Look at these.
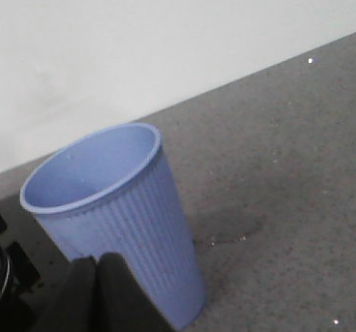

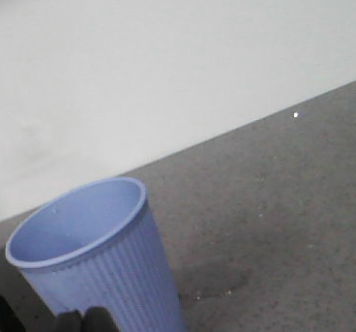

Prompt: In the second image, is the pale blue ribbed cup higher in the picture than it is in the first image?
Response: no

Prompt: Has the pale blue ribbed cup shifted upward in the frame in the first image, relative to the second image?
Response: yes

